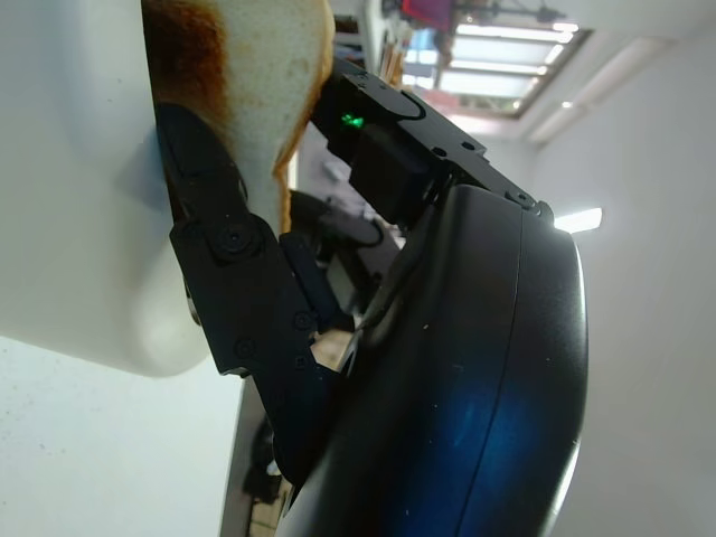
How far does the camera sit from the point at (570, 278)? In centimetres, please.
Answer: 6.9
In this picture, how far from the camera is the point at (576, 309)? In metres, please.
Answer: 0.066
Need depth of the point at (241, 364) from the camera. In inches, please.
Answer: 2.8
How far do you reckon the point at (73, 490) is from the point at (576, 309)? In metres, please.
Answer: 0.376
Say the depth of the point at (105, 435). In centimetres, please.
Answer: 28.9
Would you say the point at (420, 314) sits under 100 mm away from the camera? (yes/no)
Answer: yes
